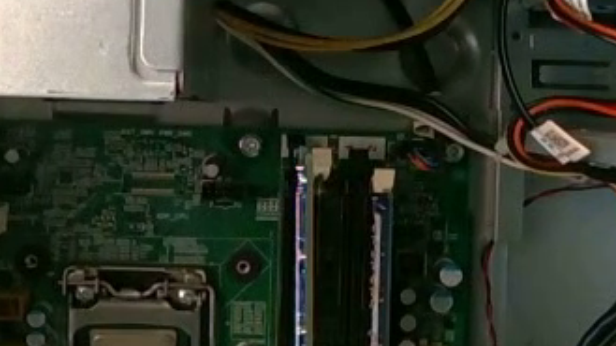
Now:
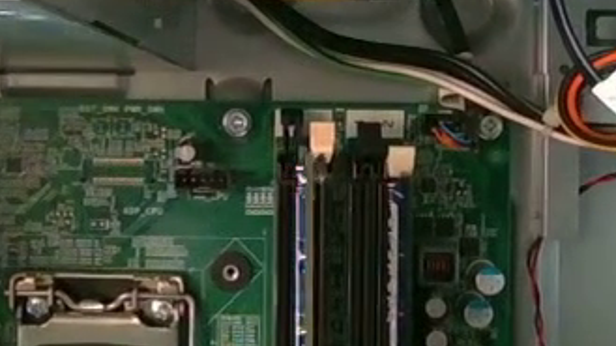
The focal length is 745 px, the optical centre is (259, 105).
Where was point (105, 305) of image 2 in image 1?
[141, 293]
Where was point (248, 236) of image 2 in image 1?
[257, 237]
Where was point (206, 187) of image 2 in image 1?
[226, 198]
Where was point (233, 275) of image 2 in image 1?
[245, 269]
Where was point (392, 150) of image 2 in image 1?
[376, 171]
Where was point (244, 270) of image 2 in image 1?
[254, 265]
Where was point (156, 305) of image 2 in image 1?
[182, 293]
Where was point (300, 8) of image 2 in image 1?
[307, 56]
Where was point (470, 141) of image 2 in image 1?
[438, 163]
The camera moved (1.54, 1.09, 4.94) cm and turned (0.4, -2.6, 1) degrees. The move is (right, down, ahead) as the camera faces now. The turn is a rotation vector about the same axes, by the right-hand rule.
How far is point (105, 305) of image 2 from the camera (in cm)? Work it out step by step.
In image 1: (141, 293)
Lens distortion: small
Without the rotation = (141, 293) rotated by (-0.4, 2.6, -1) degrees = (179, 299)
Shift in x = 179 - 105 = 74 px
Pixels from centre = 179 - 259 = -80 px
Depth = (focal length × move right - pixels from centre × move ahead) / shift = (745 × 1.54 - (-80) × 4.94) / 74 = (1147.3 - (-395.2)) / 74 = 1542.5 / 74 = 20.8 cm
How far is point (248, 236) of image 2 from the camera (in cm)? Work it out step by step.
In image 1: (257, 237)
Lens distortion: small
Without the rotation = (257, 237) rotated by (-0.4, 2.6, -1) degrees = (293, 242)
Shift in x = 293 - 248 = 45 px
Pixels from centre = 293 - 259 = 34 px
Depth = (focal length × move right - pixels from centre × move ahead) / shift = (745 × 1.54 - 34 × 4.94) / 45 = (1147.3 - 167.96) / 45 = 979.34 / 45 = 21.8 cm
